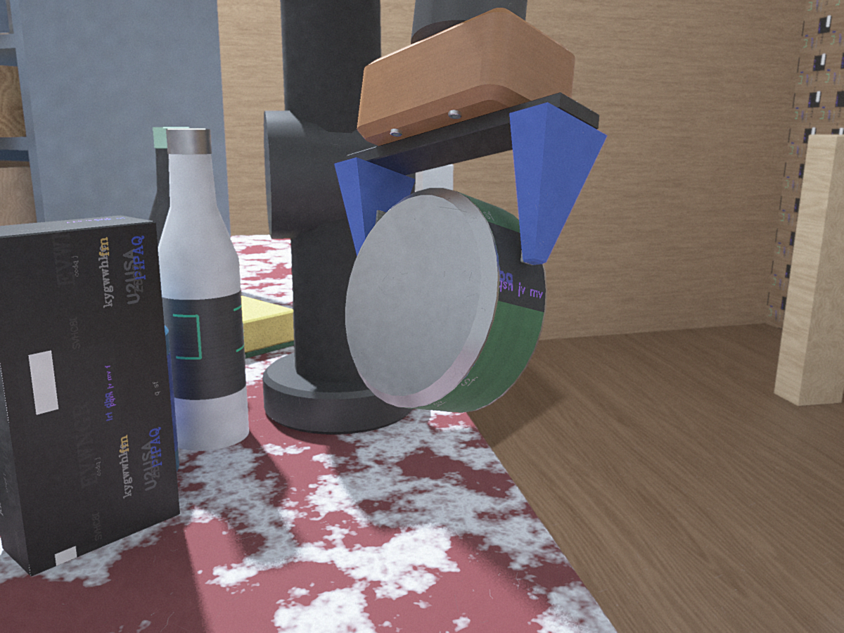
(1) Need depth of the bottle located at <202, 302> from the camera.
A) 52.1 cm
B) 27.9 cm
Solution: A
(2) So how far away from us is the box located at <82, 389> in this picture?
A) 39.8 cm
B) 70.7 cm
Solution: A
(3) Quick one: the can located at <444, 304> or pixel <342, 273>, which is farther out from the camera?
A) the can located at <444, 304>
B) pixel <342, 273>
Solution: B
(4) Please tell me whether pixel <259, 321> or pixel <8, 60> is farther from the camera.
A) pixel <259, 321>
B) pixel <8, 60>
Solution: B
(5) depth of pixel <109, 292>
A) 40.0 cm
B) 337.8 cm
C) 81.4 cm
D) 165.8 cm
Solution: A
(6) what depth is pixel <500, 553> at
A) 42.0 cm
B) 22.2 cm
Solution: A
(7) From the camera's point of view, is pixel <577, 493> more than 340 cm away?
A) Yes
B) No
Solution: B
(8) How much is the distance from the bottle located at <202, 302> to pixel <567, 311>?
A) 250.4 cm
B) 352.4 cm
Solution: B
